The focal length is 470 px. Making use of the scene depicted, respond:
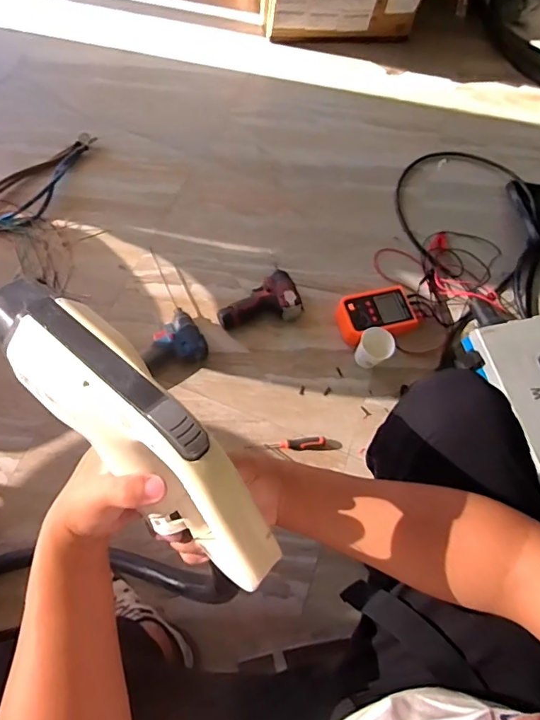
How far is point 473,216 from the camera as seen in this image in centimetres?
130.7

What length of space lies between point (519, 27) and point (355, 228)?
1.460m

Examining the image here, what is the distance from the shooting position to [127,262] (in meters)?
1.117

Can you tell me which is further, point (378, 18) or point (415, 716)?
point (378, 18)

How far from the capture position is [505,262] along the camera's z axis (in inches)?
48.34

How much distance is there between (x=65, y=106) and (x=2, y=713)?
140.8cm

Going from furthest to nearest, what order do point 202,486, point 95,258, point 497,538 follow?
point 95,258 > point 497,538 > point 202,486

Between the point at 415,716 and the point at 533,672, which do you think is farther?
the point at 533,672

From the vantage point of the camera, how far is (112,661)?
0.371 meters

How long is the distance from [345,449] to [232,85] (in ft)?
3.534

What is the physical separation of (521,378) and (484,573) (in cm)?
65.8

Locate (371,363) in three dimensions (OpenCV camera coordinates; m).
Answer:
(0.221, 0.006, 1.043)

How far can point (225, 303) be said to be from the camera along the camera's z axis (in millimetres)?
1119

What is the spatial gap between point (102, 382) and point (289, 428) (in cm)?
75.3

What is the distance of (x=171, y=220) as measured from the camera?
1.192 meters

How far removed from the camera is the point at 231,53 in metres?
1.517

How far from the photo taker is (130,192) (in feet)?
3.986

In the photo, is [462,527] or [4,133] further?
[4,133]

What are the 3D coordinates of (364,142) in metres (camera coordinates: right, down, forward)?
(0.281, -0.654, 1.397)

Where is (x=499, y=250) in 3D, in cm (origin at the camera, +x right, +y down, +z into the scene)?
(59.4, -28.8, 123.8)

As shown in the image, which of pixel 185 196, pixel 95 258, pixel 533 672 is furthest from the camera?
pixel 185 196

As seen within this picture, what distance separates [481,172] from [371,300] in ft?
1.987

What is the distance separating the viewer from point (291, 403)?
3.423 ft
